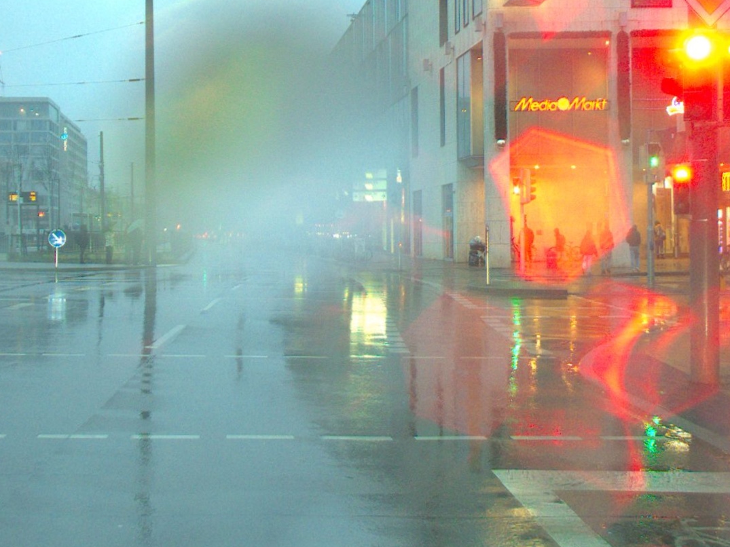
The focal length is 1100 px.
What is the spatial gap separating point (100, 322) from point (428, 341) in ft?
75.4

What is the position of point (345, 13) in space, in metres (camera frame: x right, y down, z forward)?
(-1.02, -12.68, 55.72)

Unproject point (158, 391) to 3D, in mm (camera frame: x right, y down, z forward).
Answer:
(-1895, 1028, 9988)

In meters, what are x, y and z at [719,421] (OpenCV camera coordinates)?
(2.81, 1.11, 8.99)

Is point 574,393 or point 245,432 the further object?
point 574,393

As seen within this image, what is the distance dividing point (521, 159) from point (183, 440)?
42.8 meters

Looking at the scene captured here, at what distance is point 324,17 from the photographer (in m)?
55.6

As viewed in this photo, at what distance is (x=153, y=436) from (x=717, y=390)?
5.58 m

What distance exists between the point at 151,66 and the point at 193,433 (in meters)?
38.7

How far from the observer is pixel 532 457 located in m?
7.57

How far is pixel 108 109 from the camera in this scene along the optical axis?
38549 mm

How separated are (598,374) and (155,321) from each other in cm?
3531

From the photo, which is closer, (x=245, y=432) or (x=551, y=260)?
(x=245, y=432)

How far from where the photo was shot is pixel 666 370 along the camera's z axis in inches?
467

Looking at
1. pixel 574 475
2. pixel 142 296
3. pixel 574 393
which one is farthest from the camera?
pixel 142 296

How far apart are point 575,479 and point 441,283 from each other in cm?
5001

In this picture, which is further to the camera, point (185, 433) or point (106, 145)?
point (106, 145)

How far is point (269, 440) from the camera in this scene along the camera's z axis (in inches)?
316

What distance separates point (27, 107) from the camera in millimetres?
37685

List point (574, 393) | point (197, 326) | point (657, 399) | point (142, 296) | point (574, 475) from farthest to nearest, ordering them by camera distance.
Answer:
point (142, 296) → point (197, 326) → point (574, 393) → point (657, 399) → point (574, 475)

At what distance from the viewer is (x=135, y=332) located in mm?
39090

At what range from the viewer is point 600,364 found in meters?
12.6

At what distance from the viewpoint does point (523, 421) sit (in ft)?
29.1
